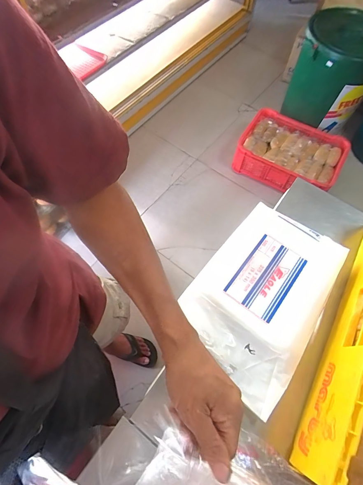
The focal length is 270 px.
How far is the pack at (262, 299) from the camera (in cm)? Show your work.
Edge pixels: (330, 238), (245, 403)
Real size ≈ 34.0 cm
Size in the image = √((330 - 245)² + (403 - 238)²) = 186 px
Distance from the camera = focal length × real size / size in the image = 270 × 34.0 / 186 = 49.4 cm
